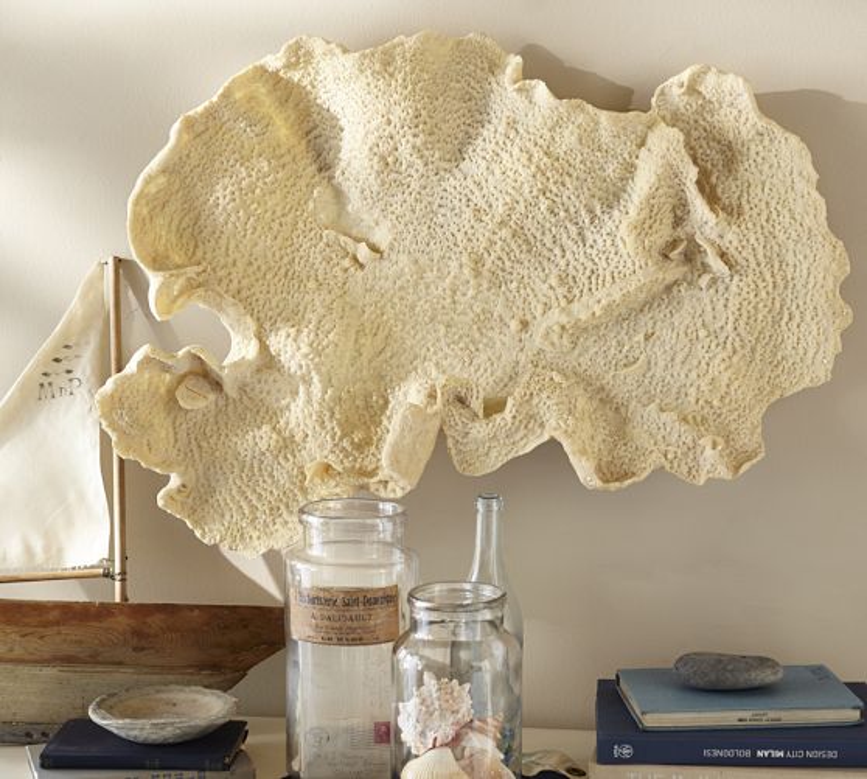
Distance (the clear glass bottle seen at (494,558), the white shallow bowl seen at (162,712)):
1.2 feet
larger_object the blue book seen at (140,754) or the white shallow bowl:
the blue book
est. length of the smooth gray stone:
0.3 feet
